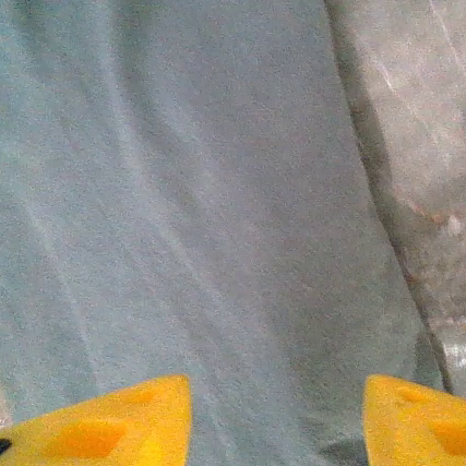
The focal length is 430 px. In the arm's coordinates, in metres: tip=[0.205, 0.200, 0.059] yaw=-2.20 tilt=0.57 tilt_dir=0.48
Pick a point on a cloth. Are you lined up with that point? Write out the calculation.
Cloth: at (154, 207)
Spot straight below the gripper: (343, 327)
Gap right in the image: about -0.075 m
Gap up in the image: about 0.031 m
Image right, in the arm's axes = (cos(yaw), sin(yaw)) = (cos(-2.20), sin(-2.20)) = (-0.589, -0.808)
Image up, in the arm's axes = (-sin(yaw), cos(yaw)) = (0.808, -0.589)
Move = gap right * image right + gap up * image up = -0.075 * (-0.589, -0.808) + 0.031 * (0.808, -0.589) = (0.069, 0.042) m
Target = tip + move = (0.205, 0.200) + (0.069, 0.042) = (0.274, 0.242) m
Distance to move = sqrt(0.069^2 + 0.042^2) = 0.081 m
Lined up (within 0.02 m)? 0.081 >= 0.02, so no
